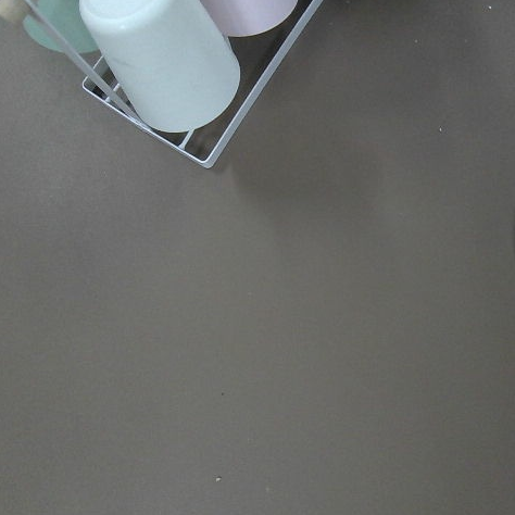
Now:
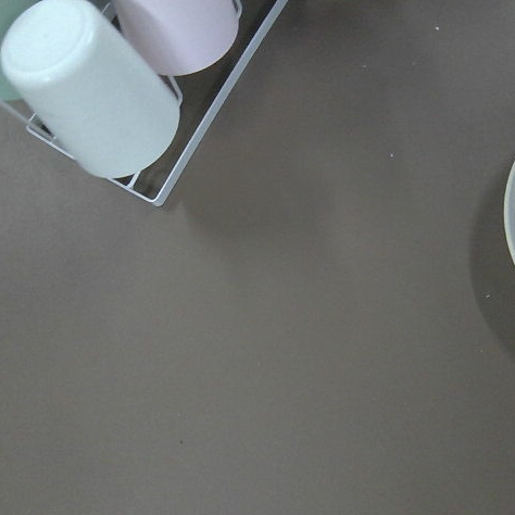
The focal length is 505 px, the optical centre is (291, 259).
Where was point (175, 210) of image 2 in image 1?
[224, 173]
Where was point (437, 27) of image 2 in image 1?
[489, 6]
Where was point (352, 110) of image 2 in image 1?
[403, 83]
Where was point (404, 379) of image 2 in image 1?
[441, 349]
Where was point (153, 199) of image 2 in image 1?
[204, 160]
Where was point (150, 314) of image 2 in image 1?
[194, 273]
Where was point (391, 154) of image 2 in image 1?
[440, 128]
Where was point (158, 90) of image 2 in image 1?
[222, 49]
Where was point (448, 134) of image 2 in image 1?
[497, 110]
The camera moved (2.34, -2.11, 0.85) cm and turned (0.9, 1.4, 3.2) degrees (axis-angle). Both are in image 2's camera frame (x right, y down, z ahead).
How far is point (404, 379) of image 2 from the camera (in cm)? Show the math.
Same point in image 1: (441, 349)
Lens distortion: small
Corrected for the turn = (441, 349) rotated by (-0.9, -1.4, -3.2) degrees = (433, 348)
Shift in y = 348 - 379 = -31 px
Pixels from centre = 348 - 259 = 89 px
Depth = (focal length * move down - pixels from centre * move ahead) / shift = (505 * (-2.11) - 89 * 0.85) / (-31) = (-1065.55 - 75.65) / (-31) = -1141.2 / (-31) = 36.8 cm
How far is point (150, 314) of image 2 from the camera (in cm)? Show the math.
Same point in image 1: (194, 273)
Lens distortion: small
Corrected for the turn = (194, 273) rotated by (-0.9, -1.4, -3.2) degrees = (182, 287)
Shift in x = 182 - 150 = 32 px
Pixels from centre = 182 - 291 = -109 px
Depth = (focal length * move right - pixels from centre * move ahead) / shift = (505 * 2.34 - (-109) * 0.85) / 32 = (1181.7 - (-92.65)) / 32 = 1274.35 / 32 = 39.8 cm
